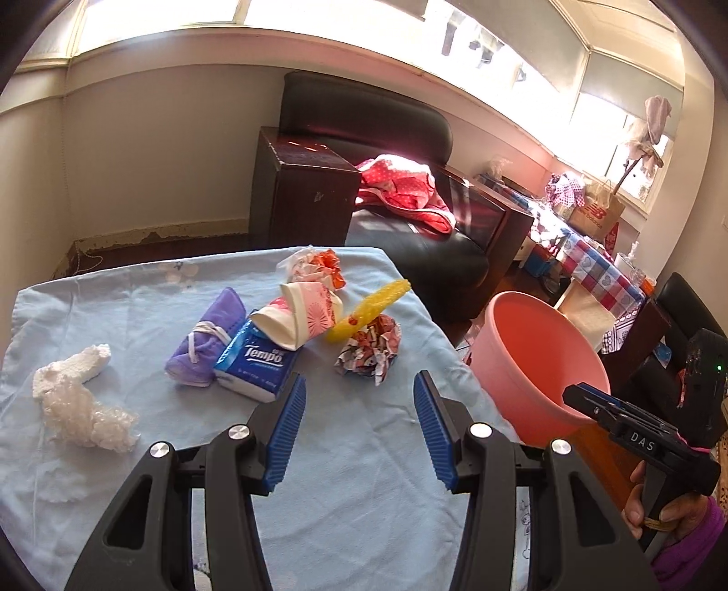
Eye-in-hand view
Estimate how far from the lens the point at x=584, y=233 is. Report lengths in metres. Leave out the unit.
1.306
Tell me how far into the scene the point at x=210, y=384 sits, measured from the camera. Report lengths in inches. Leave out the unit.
7.9
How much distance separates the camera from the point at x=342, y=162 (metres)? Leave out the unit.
0.596
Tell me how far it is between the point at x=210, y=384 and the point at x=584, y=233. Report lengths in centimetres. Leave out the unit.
196.4
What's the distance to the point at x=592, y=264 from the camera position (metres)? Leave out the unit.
1.065
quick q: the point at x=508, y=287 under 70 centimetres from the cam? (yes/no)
No.
